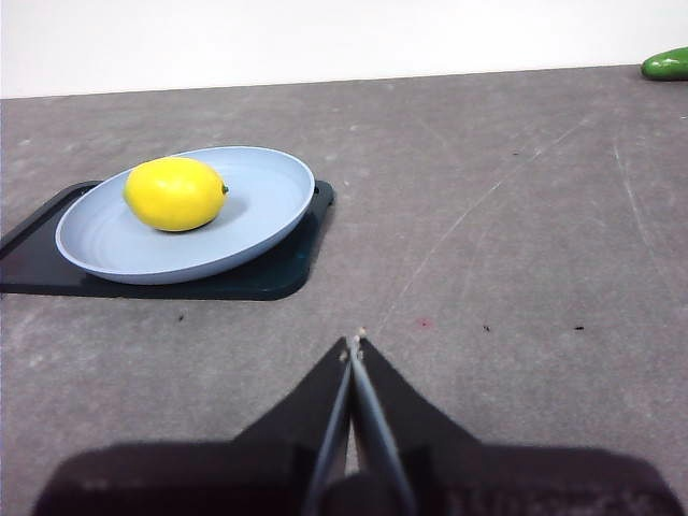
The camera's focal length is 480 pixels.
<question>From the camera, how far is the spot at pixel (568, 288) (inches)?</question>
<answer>12 in</answer>
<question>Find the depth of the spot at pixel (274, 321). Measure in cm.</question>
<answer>31 cm</answer>
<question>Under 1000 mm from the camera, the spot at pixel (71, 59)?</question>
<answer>Yes</answer>
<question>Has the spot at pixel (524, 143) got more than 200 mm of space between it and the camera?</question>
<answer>Yes</answer>
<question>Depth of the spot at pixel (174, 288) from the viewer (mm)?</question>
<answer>339 mm</answer>
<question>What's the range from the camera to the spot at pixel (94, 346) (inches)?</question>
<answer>12 in</answer>
